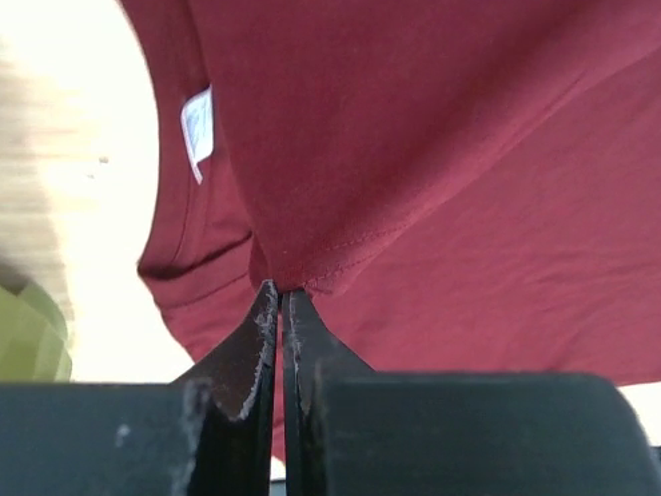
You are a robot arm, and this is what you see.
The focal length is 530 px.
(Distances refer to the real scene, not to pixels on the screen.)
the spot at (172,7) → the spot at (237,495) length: 20 centimetres
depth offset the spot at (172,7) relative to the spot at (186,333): -10 centimetres
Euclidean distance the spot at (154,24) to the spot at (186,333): 17 centimetres
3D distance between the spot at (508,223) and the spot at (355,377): 29 centimetres
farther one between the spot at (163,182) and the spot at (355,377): the spot at (163,182)
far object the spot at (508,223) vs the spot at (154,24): the spot at (508,223)
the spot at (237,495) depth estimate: 6 centimetres
